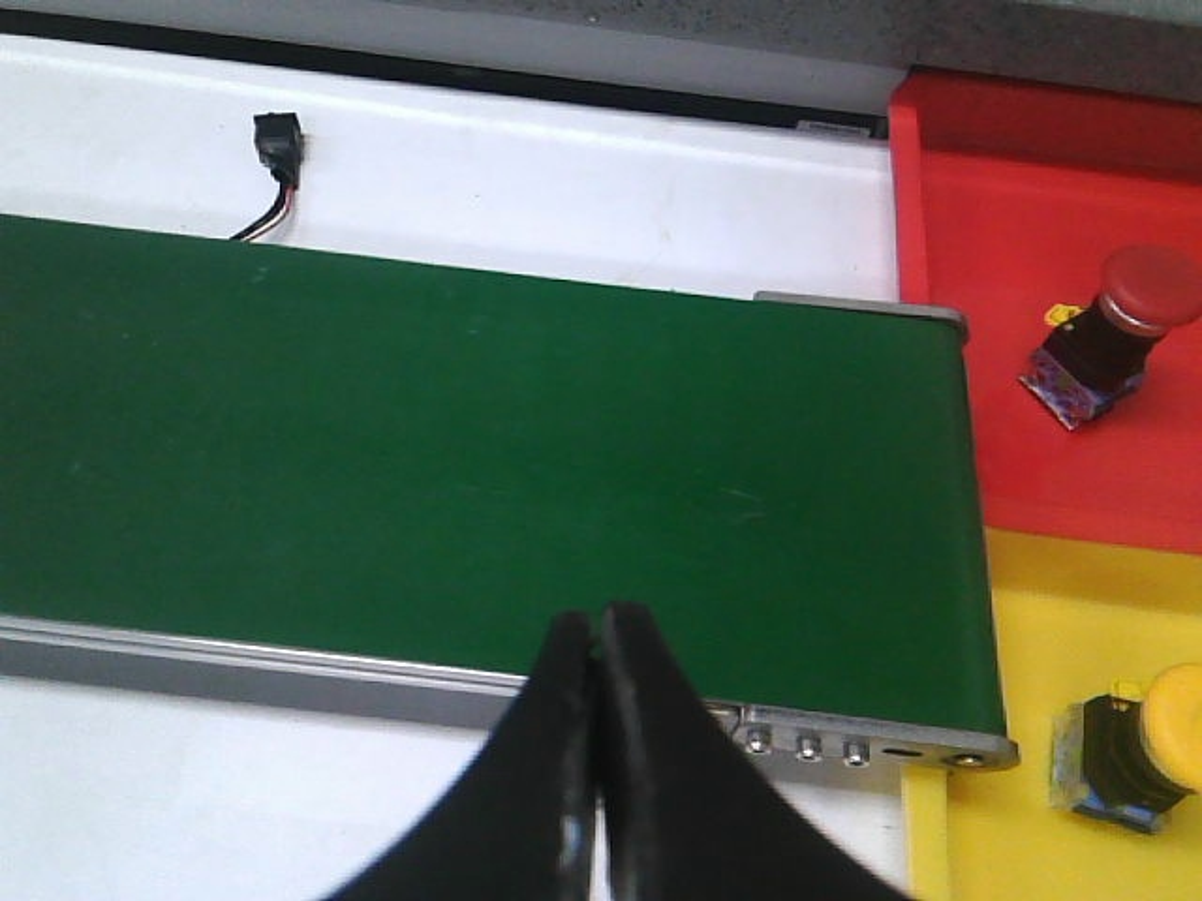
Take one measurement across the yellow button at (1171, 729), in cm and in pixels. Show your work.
True size ≈ 3.1 cm
Endpoints: (1171, 667), (1171, 779)
Apparent size = 779 − 667 = 112 px
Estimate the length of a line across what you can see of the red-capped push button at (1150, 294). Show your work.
True size ≈ 3.5 cm
Endpoints: (1150, 246), (1150, 336)
Apparent size = 336 − 246 = 90 px
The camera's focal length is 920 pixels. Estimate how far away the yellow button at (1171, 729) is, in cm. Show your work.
Distance = focal length × true size / apparent size = 920 × 3.1 / 112 = 25.5 cm
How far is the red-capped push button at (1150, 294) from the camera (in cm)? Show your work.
Distance = focal length × true size / apparent size = 920 × 3.5 / 90 = 35.8 cm
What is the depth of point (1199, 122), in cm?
44.7
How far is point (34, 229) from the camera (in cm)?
34.3
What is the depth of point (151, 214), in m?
0.441
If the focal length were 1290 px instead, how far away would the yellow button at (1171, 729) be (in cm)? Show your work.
Distance = focal length × true size / apparent size = 1290 × 3.1 / 112 = 35.7 cm
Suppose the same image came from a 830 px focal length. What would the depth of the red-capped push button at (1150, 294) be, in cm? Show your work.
Distance = focal length × true size / apparent size = 830 × 3.5 / 90 = 32.3 cm
